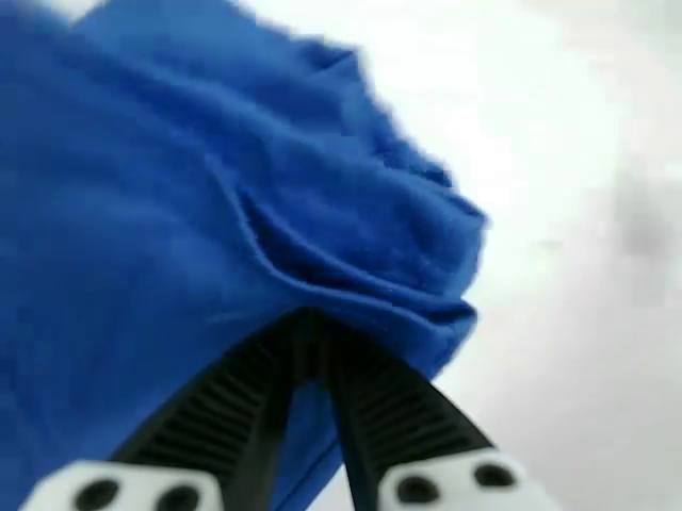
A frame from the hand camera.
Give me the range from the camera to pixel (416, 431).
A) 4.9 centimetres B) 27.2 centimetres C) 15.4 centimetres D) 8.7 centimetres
D)
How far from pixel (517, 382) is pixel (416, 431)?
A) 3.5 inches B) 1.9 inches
A)
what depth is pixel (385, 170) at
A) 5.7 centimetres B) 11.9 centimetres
B)
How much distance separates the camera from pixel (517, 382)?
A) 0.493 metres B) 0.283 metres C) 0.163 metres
C)
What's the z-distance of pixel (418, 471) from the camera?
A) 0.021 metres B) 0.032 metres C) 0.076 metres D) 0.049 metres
C)
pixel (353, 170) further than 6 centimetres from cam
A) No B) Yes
B)
